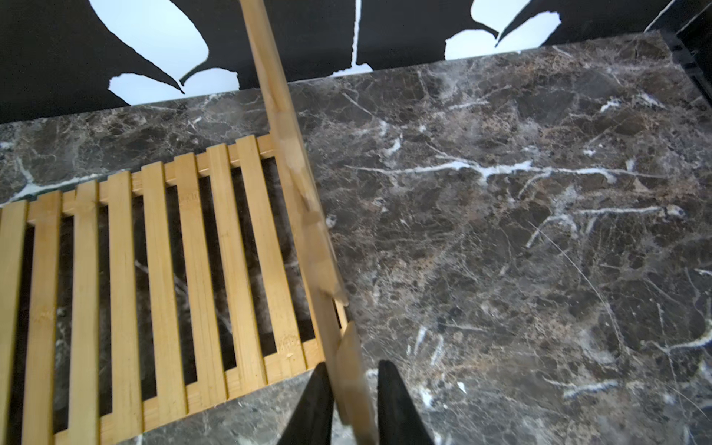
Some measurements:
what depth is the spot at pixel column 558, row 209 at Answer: 0.249 meters.
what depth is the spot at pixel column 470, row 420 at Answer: 0.199 meters.
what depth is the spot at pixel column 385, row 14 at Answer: 0.256 meters.
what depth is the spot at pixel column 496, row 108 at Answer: 0.283 meters.
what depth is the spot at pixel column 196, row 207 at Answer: 0.226 meters.
